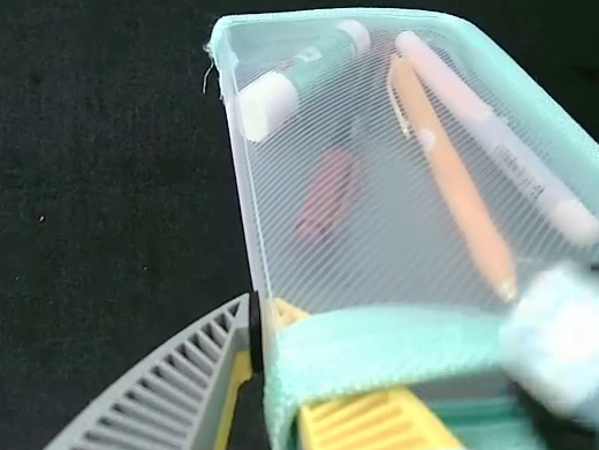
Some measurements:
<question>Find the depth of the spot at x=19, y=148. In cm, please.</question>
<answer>about 26.6 centimetres</answer>
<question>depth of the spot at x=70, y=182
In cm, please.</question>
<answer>about 26.1 centimetres</answer>
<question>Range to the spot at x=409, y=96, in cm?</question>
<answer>about 23.4 centimetres</answer>
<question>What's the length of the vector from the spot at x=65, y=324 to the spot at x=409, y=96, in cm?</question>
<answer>about 19.1 centimetres</answer>
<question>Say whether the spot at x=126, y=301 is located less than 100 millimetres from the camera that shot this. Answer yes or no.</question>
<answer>no</answer>
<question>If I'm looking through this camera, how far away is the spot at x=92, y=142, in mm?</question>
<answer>about 267 millimetres</answer>
